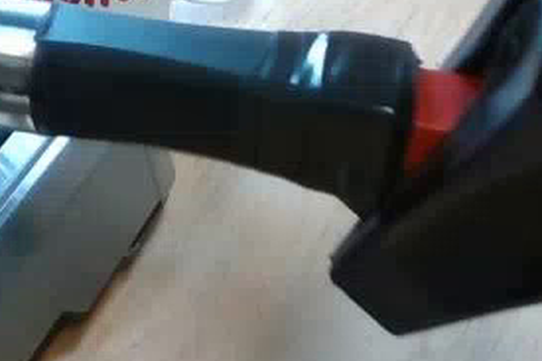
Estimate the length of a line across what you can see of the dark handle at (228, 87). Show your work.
Physical size ~ 7.0 cm
Opposite edges: (39, 39), (408, 134)
Size in pixels = sqrt((408 - 39)**2 + (134 - 39)**2) = 381 px
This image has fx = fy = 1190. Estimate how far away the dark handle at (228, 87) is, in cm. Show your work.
Depth = focal length * physical size / size in pixels = 1190 * 7.0 / 381 = 21.9 cm
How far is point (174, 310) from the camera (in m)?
0.382
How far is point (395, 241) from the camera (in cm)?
21.4
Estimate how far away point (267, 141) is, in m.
0.219
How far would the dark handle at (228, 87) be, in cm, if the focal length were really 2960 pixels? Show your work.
Depth = focal length * physical size / size in pixels = 2960 * 7.0 / 381 = 54.4 cm
